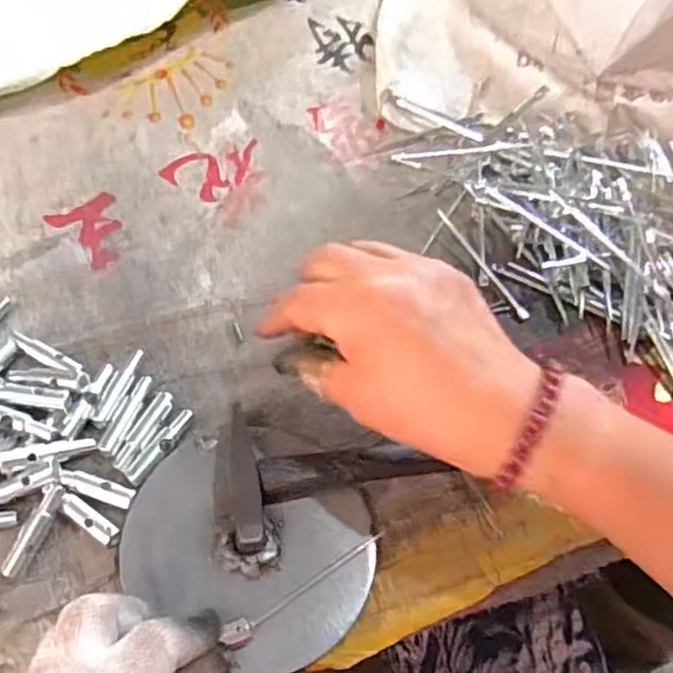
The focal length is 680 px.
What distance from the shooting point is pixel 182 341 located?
1.313ft

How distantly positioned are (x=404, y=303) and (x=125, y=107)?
292 mm

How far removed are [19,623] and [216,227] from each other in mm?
265

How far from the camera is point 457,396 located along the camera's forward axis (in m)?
0.297

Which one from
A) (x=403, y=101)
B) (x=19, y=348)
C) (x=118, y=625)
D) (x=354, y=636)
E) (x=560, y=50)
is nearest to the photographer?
(x=118, y=625)

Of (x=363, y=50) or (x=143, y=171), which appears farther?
(x=363, y=50)

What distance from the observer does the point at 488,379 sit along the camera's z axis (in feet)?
0.980

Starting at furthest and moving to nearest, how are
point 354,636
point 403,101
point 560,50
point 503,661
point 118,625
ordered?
1. point 560,50
2. point 403,101
3. point 503,661
4. point 354,636
5. point 118,625

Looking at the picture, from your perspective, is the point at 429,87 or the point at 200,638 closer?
the point at 200,638

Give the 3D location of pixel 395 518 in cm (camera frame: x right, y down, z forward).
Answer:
(3.0, 9.9, 35.6)

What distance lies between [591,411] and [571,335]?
0.142 m

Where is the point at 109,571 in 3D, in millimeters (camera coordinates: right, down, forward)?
(-117, 121, 324)

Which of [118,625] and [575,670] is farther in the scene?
[575,670]

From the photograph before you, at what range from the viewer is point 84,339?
39.5 cm

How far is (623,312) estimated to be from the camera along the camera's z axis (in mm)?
424

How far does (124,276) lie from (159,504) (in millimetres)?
155

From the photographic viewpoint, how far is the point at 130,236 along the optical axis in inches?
17.20

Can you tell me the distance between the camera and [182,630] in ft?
0.889

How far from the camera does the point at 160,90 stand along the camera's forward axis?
0.493m

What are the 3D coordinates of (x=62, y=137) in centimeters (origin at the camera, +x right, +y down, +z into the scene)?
(-19.1, -13.4, 46.9)

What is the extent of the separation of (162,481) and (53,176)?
0.234 metres

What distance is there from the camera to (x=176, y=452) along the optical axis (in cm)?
35.5

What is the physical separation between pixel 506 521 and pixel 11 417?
10.60 inches
